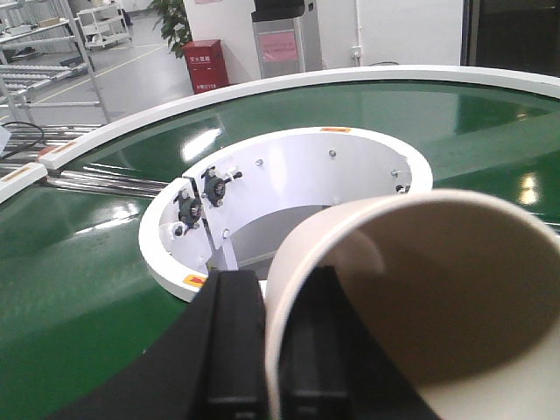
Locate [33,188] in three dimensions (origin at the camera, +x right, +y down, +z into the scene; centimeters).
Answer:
(-65.3, -0.7, 118.3)

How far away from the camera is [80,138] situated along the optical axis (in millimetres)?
1369

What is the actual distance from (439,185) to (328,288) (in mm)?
840

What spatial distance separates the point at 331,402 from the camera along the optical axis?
2.82 inches

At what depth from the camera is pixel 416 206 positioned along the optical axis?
132mm

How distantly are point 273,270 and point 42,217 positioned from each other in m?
1.055

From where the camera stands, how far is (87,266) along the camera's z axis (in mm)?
832

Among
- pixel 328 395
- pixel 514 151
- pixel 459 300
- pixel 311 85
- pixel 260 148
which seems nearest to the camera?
pixel 328 395

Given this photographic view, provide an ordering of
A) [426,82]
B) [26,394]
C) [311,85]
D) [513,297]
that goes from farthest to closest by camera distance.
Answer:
[311,85], [426,82], [26,394], [513,297]

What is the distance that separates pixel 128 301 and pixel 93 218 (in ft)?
1.105

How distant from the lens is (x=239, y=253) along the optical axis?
1.166m

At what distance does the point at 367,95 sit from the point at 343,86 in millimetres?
145

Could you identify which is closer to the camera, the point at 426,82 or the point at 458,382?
the point at 458,382

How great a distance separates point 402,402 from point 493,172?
0.929 m

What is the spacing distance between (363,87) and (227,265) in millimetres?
768

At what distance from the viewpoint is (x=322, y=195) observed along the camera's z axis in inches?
47.21

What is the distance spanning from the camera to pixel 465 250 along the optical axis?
0.453ft

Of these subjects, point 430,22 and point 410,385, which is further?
point 430,22

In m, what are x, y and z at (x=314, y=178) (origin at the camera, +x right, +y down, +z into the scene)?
(0.116, -0.036, 1.179)

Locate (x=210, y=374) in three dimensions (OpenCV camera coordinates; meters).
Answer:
(-0.011, 0.034, 0.080)

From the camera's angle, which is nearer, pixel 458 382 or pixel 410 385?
pixel 410 385

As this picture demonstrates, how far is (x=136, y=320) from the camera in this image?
0.685 m

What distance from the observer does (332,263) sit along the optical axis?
191mm
